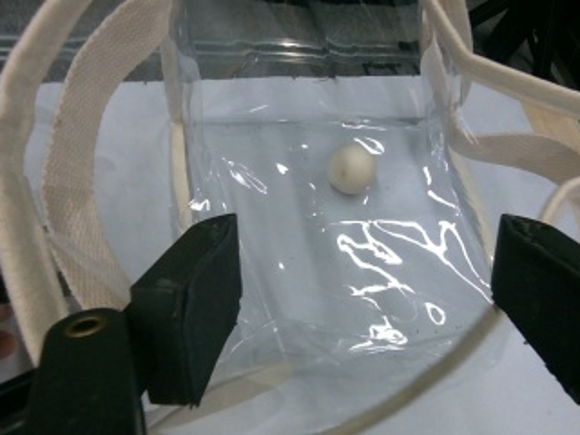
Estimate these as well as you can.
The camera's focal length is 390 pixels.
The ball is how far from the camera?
34 cm
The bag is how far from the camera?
30 cm
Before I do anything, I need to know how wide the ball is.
4 cm
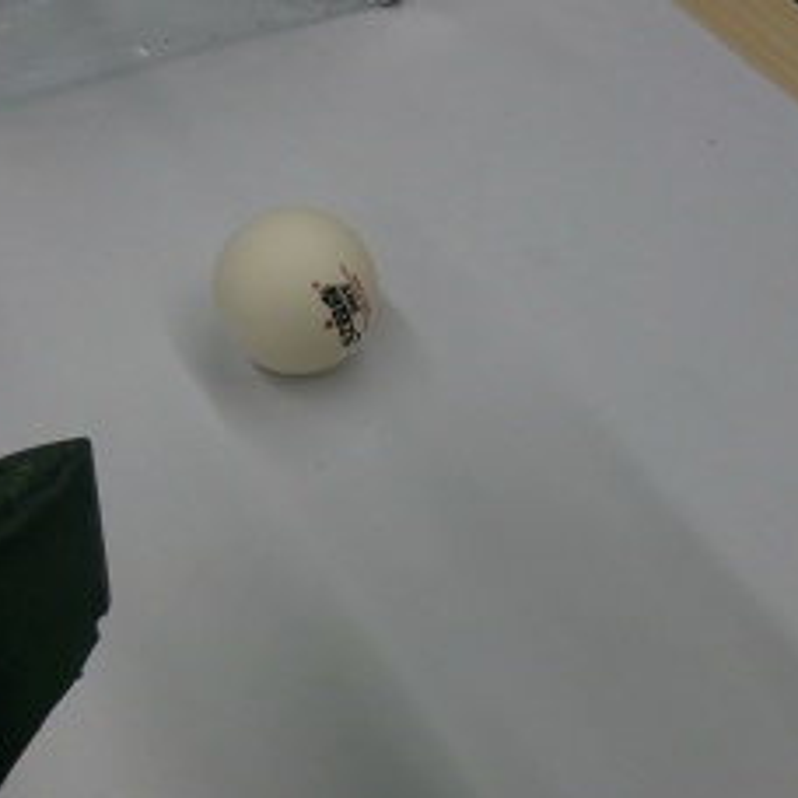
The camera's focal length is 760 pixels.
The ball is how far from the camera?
17 cm
